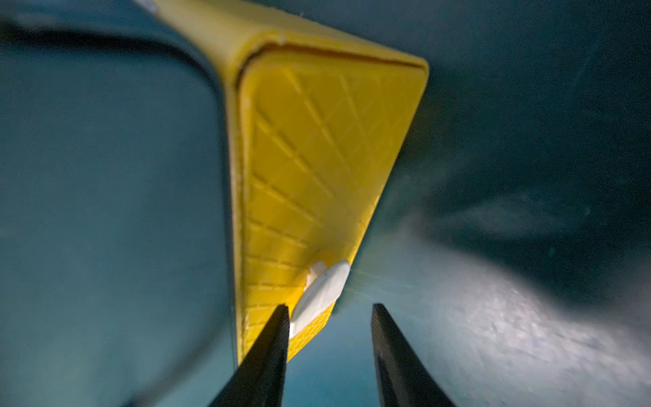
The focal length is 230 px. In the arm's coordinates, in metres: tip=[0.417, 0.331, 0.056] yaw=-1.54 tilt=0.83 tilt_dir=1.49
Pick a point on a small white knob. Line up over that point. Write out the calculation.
Small white knob: pixel (322, 296)
Going straight down, the gripper lands at: (391, 280)
Offset right in the picture ≈ -0.013 m
Offset up in the picture ≈ 0.004 m
Picture right, in the arm's axes = (cos(yaw), sin(yaw)) = (cos(-1.54), sin(-1.54)) = (0.031, -1.000)
Picture up, in the arm's axes = (-sin(yaw), cos(yaw)) = (1.000, 0.031)
Move = offset right × picture right + offset up × picture up = -0.013 × (0.031, -1.000) + 0.004 × (1.000, 0.031) = (0.004, 0.013) m
Goal = tip + move = (0.417, 0.331) + (0.004, 0.013) = (0.421, 0.344) m
Length of the move = √(0.004² + 0.013²) = 0.014 m
Lined up before moving (within 0.02 m)? 0.014 < 0.02, so yes
